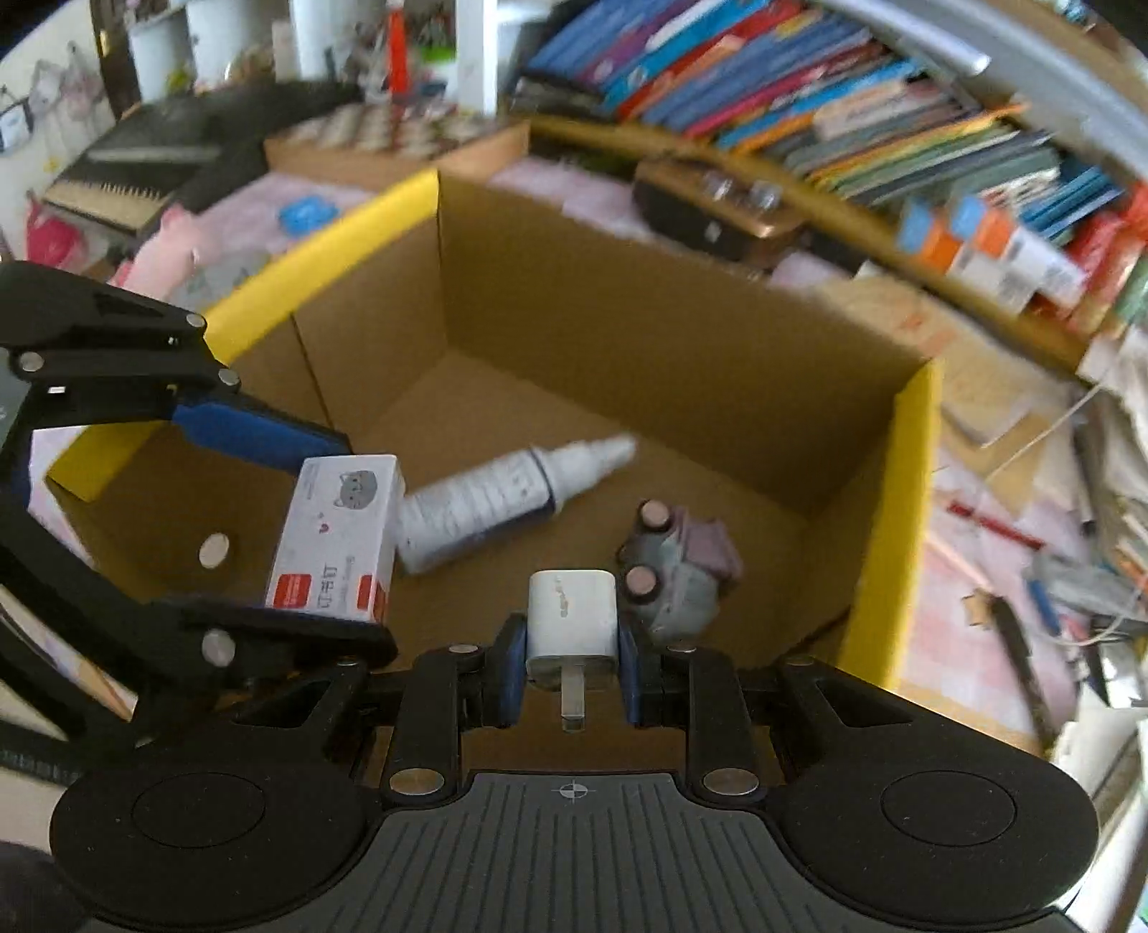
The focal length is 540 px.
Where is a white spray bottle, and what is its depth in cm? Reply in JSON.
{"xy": [496, 499], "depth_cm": 21.9}
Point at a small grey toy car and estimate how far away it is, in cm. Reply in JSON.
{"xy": [679, 568], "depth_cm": 19.6}
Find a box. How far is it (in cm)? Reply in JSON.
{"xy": [890, 532], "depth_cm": 13.6}
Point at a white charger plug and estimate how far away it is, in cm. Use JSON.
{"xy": [572, 621], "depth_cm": 12.2}
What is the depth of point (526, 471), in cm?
22.5
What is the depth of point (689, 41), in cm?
38.0
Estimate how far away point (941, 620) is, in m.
0.233
